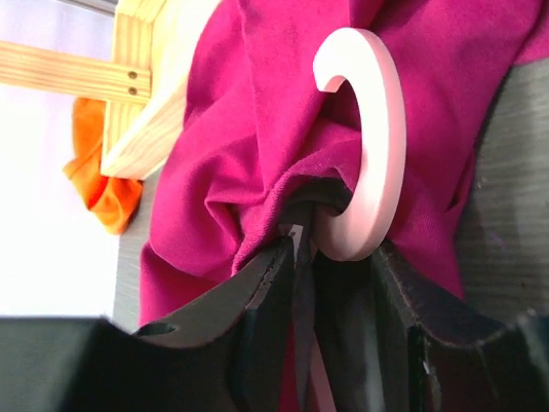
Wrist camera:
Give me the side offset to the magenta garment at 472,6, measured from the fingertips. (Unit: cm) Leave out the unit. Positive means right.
4.8
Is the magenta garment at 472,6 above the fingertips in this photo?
yes
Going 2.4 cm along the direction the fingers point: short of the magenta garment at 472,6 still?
yes
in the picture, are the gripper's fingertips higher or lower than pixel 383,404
higher
